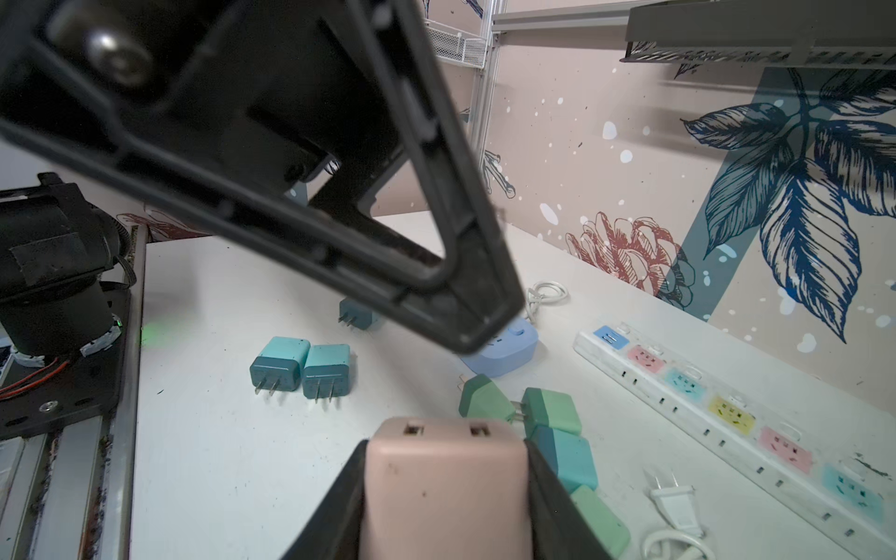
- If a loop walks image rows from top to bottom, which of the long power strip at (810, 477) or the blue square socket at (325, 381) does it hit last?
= the long power strip
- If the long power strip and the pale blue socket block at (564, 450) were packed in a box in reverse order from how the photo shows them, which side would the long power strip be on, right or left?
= left
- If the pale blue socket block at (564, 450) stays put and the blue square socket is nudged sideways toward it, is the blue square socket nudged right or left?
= right
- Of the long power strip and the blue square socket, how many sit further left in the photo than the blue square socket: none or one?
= none
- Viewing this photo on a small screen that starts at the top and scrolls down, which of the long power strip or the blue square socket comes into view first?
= the blue square socket
